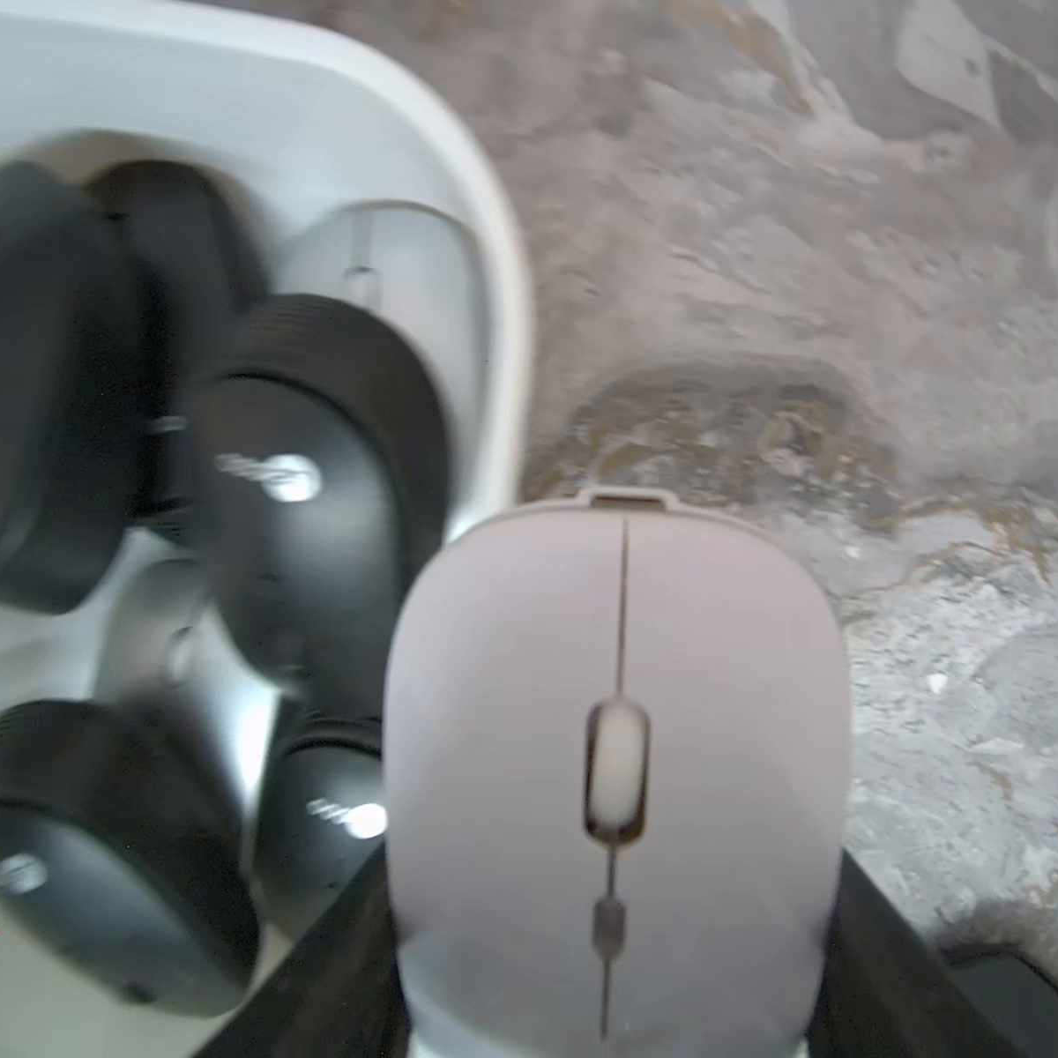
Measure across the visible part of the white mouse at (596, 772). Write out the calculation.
Real span ~ 5.3 cm
Opposite edges: (385, 771), (849, 774)
Span in the image = sqrt((849 - 385)**2 + (774 - 771)**2) = 464 px
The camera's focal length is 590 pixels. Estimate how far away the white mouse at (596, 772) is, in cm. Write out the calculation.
Distance = focal length * real span / span in the image = 590 * 5.3 / 464 = 6.7 cm
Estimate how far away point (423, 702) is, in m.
0.067
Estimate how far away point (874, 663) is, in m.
0.183
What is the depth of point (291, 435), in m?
0.121
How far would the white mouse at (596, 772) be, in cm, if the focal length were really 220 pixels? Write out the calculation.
Distance = focal length * real span / span in the image = 220 * 5.3 / 464 = 2.5 cm
